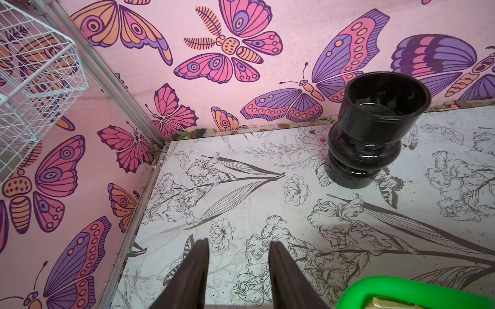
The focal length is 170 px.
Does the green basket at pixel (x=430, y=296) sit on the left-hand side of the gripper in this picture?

No

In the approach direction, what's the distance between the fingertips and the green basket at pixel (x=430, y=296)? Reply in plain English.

Roughly 3.1cm ahead of the tips.

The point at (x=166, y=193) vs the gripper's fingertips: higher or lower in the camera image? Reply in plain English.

The point at (x=166, y=193) is higher in the camera image.

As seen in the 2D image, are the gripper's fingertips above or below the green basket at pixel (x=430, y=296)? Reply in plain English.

The gripper's fingertips appear above the green basket at pixel (x=430, y=296) in the 2D image.

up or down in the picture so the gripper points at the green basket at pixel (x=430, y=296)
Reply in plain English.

Direction: down.

